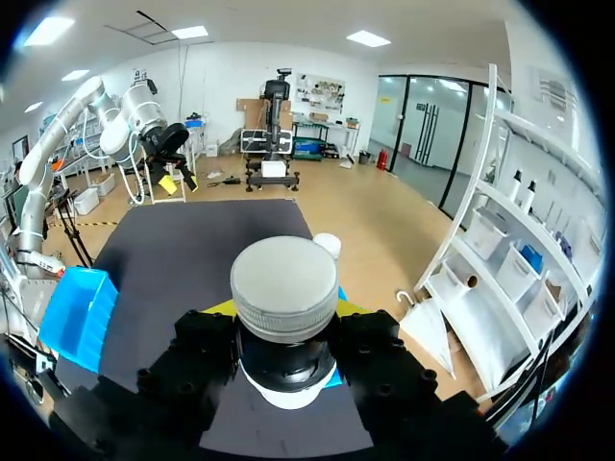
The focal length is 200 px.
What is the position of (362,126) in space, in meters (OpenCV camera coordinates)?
(1.611, -2.384, 4.328)

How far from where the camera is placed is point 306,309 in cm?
6.3

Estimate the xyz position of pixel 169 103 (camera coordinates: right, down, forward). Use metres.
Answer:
(-2.575, -2.477, 2.991)

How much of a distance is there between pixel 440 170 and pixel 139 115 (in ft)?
12.270

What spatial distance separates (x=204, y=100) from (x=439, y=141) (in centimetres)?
444.5

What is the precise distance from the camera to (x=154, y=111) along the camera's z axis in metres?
0.362

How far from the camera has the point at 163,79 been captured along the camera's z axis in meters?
2.646

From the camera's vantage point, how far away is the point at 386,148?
13.094 ft

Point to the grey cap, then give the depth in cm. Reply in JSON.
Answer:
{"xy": [284, 287], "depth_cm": 6.7}

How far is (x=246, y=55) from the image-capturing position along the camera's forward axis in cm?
288.6

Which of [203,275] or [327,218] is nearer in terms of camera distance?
[203,275]

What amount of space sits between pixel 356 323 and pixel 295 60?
462.1 centimetres

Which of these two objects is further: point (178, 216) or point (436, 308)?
point (436, 308)

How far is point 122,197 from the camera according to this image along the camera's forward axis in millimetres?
2021

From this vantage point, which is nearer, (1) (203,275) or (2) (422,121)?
(1) (203,275)

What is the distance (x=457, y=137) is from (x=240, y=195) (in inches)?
132.60

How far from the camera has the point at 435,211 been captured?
269.9 centimetres

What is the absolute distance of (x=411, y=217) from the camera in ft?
8.028
